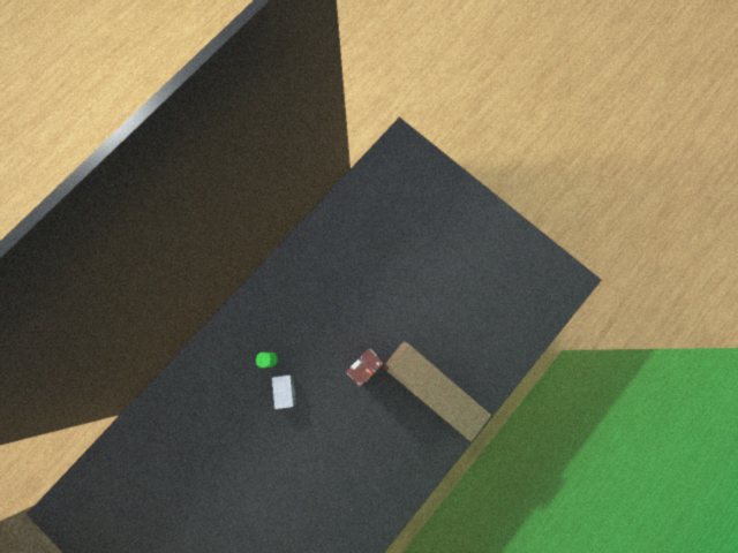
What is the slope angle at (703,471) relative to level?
90°
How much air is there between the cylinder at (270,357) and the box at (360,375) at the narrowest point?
0.152 m
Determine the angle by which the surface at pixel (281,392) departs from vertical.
90°
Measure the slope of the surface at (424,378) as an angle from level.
13°
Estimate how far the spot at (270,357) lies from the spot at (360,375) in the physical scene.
0.188 m
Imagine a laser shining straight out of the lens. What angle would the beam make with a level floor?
80°
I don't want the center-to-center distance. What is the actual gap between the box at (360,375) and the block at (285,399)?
0.117 m
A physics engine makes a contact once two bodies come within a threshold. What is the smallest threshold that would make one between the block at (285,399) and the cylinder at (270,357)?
0.023 m
